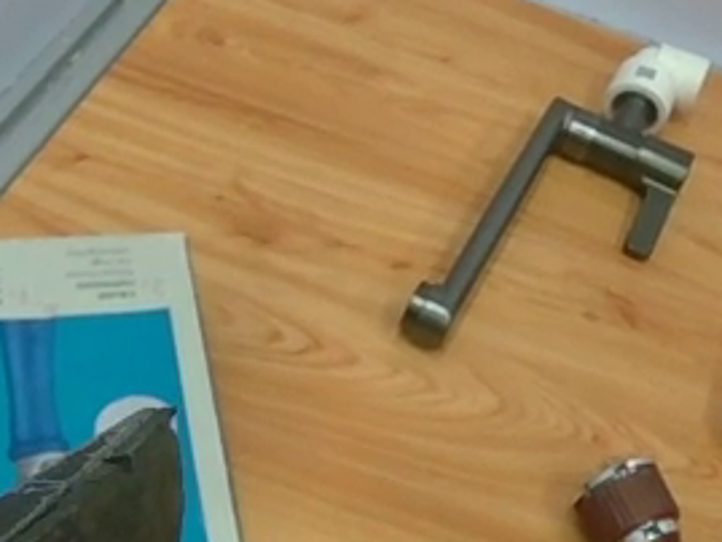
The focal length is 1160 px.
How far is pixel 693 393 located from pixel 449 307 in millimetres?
128

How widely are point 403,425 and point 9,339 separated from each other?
161mm

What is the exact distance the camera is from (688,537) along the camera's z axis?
1.573 feet

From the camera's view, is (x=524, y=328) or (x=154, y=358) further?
(x=524, y=328)

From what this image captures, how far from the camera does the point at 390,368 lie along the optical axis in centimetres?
51.4

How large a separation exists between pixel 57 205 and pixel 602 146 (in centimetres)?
28.0

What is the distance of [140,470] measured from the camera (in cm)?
12.9

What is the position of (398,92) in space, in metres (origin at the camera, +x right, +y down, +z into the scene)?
(0.023, -0.099, 0.652)

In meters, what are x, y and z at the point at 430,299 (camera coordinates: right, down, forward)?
(0.032, 0.013, 0.512)

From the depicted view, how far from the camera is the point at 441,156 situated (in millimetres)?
620

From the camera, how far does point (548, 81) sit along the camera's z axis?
687 mm

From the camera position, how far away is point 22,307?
1.509 ft

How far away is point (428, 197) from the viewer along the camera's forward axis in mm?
597

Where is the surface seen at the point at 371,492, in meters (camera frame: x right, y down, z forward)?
(0.006, 0.089, 0.468)

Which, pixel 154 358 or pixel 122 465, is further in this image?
pixel 154 358

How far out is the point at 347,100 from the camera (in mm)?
638

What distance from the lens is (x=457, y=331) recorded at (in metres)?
0.537

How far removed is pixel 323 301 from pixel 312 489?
0.101 meters

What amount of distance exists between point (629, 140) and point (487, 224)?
117 mm

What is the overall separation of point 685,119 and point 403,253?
23.0cm

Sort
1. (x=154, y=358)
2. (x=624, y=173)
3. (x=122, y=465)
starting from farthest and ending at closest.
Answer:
(x=624, y=173) > (x=154, y=358) > (x=122, y=465)

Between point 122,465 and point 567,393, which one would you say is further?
point 567,393

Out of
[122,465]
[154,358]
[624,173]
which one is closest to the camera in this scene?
[122,465]
